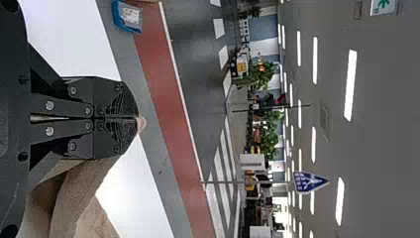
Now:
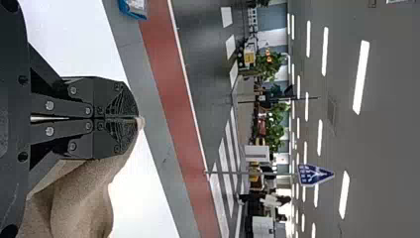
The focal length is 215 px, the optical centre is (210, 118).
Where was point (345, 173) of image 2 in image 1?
[339, 179]
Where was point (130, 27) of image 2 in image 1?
[125, 40]
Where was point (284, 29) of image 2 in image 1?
[275, 39]
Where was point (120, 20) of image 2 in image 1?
[116, 33]
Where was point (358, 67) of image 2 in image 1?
[347, 76]
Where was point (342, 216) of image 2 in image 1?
[339, 223]
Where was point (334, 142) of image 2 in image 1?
[327, 148]
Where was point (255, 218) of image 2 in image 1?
[252, 228]
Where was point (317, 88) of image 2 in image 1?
[309, 96]
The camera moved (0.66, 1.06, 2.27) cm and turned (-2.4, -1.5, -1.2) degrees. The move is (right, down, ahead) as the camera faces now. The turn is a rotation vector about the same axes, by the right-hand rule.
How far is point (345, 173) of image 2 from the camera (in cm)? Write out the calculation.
Same point in image 1: (339, 179)
Lens distortion: small
Corrected for the turn = (339, 179) rotated by (2.4, 1.5, 1.2) degrees = (344, 173)
Disparity in x = 344 - 345 = -1 px, too small to triangulate
Depth: about 460.1 cm
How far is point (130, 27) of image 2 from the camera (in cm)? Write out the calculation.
Same point in image 1: (125, 40)
Lens distortion: small
Corrected for the turn = (125, 40) rotated by (2.4, 1.5, 1.2) degrees = (132, 29)
Disparity in x = 132 - 130 = 2 px, too small to triangulate
Depth: about 193.8 cm
